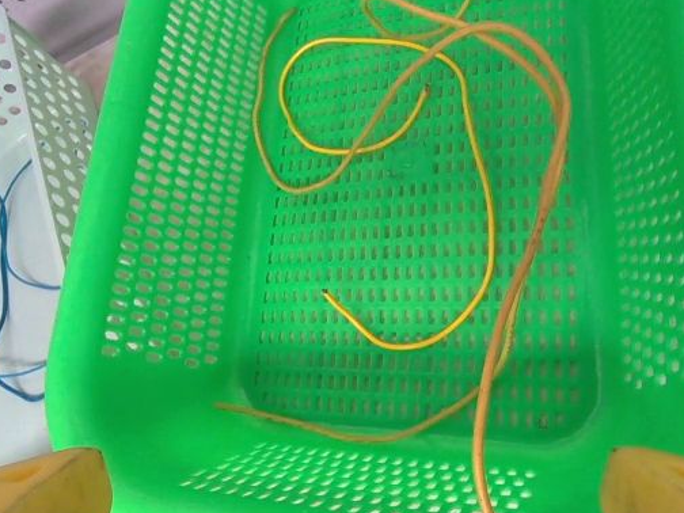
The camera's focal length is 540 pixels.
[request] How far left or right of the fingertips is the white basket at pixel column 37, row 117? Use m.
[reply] Left 0.193 m
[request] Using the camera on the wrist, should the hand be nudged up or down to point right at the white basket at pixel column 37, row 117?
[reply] Up
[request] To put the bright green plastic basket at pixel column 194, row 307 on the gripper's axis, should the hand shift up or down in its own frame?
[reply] Down
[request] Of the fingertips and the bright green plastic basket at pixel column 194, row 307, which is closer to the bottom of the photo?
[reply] The fingertips
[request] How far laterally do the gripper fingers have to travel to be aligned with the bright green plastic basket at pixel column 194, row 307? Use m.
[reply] Left 0.085 m
